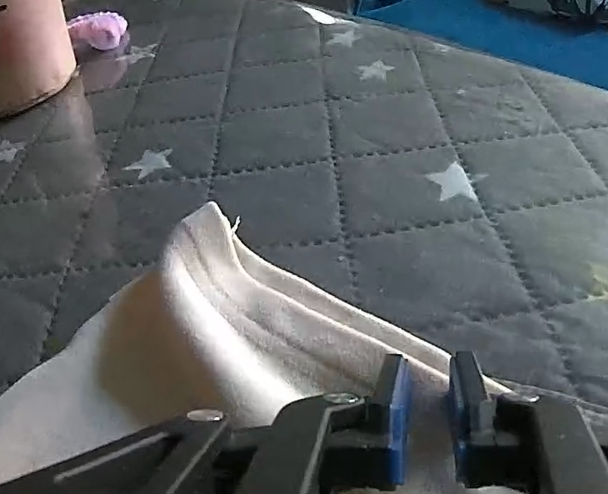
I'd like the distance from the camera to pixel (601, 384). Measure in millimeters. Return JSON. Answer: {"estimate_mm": 169}
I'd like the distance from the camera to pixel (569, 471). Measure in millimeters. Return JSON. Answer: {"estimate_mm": 70}
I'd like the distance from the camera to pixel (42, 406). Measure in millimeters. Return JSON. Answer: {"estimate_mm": 178}
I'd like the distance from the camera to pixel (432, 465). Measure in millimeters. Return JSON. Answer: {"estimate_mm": 145}
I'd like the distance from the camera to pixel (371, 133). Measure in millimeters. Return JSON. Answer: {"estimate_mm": 288}
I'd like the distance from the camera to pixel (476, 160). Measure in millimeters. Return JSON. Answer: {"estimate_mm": 263}
